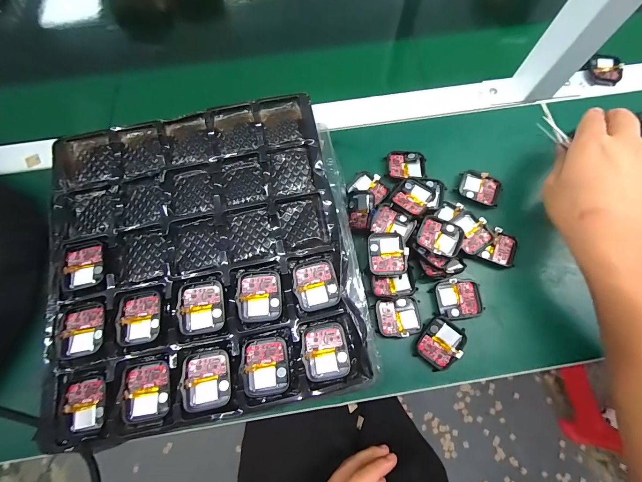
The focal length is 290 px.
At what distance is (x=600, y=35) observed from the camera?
0.288 meters

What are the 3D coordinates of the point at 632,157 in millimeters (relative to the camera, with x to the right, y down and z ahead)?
(255, -68, 237)

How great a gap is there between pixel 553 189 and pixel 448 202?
91 mm

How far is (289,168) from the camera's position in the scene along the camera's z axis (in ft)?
0.921

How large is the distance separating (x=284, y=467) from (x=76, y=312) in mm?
282

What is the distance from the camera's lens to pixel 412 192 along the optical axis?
30.4 centimetres

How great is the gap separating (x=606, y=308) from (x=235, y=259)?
0.314 metres

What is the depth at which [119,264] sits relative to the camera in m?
0.255

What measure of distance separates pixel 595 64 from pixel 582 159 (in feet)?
0.771

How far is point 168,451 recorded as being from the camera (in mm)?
828

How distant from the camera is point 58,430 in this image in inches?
8.71

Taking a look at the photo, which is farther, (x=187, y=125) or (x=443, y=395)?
(x=443, y=395)

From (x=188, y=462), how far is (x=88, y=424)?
31.44 inches

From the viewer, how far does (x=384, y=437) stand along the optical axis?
38.4 centimetres

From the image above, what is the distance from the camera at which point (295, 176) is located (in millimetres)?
279

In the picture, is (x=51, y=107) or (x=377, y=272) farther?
(x=51, y=107)

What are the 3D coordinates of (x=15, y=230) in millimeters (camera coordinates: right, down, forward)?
(-292, -10, 277)

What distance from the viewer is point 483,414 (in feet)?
2.861

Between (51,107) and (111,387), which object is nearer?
(111,387)

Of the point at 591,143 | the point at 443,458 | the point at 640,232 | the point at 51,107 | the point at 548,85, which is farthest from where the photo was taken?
the point at 443,458

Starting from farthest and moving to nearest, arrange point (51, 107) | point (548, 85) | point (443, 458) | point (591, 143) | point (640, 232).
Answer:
point (443, 458), point (51, 107), point (548, 85), point (591, 143), point (640, 232)

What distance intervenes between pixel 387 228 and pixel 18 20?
787 mm

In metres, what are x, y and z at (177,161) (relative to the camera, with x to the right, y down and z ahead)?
(-0.141, -0.078, 0.285)
